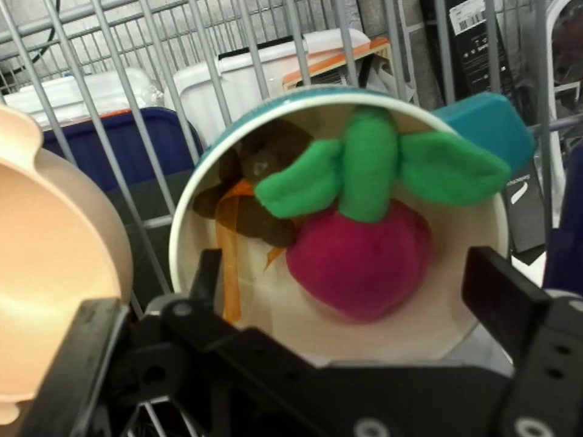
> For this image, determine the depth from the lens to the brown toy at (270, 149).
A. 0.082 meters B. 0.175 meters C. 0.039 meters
B
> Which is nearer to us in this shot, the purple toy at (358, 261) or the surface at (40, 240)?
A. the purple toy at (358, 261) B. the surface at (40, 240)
A
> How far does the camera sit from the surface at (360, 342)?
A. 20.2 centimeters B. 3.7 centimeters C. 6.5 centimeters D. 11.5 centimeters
A
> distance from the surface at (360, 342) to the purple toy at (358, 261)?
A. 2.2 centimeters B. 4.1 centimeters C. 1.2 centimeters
B
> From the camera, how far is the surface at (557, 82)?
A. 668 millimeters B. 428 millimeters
A
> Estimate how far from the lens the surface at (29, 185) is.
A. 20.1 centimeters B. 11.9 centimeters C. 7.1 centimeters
A
